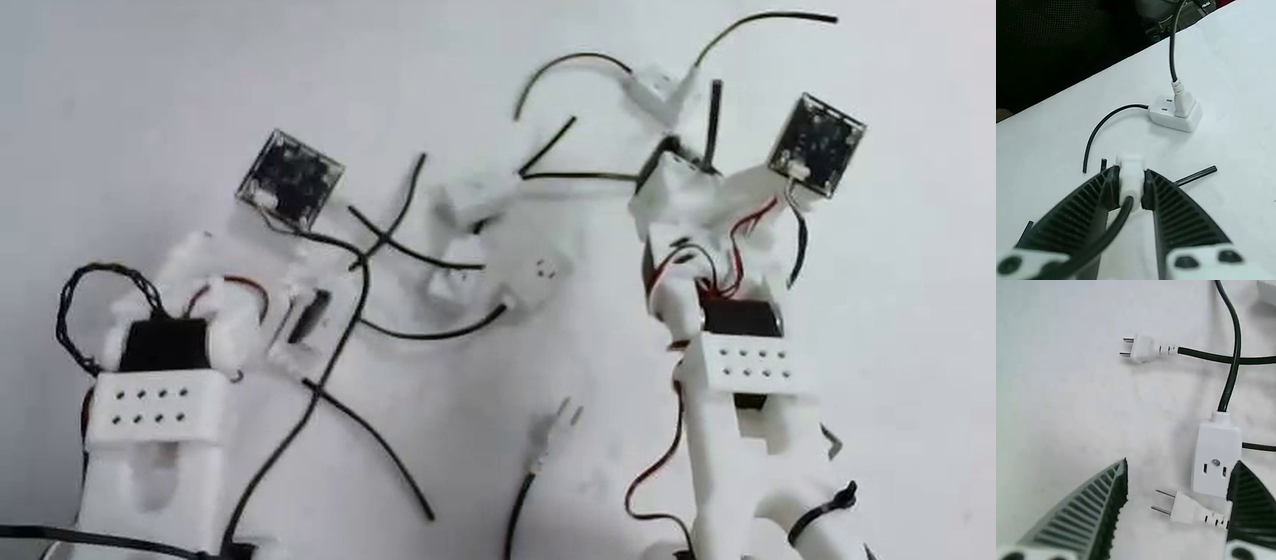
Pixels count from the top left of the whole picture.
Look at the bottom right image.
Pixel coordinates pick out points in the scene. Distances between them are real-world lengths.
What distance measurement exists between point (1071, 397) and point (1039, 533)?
137 millimetres

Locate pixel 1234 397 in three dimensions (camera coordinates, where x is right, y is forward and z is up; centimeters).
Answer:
(6.5, 17.4, 1.5)

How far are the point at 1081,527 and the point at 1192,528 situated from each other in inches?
4.37

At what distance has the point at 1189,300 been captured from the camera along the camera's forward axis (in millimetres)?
185

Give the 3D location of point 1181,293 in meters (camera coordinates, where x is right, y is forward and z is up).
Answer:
(0.032, 0.186, 0.089)

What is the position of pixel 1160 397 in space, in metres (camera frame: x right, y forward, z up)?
(0.017, 0.188, 0.016)

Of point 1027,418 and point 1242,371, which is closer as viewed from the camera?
point 1242,371

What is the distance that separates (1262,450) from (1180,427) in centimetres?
5.3

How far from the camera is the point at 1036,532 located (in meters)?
0.09

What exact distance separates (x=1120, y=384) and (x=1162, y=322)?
0.05m

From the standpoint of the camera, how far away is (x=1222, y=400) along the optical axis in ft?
0.52

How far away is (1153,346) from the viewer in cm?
18.8

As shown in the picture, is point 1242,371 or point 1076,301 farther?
point 1076,301

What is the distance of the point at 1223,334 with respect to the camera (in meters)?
0.18

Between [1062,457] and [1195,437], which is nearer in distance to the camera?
[1195,437]

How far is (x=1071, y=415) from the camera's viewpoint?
0.21m

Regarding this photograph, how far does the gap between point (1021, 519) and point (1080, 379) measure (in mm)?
123

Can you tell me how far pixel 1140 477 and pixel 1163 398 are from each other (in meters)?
0.06

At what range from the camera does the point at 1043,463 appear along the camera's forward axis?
8.39 inches

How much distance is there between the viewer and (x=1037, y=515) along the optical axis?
8.37 inches

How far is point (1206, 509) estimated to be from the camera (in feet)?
0.56
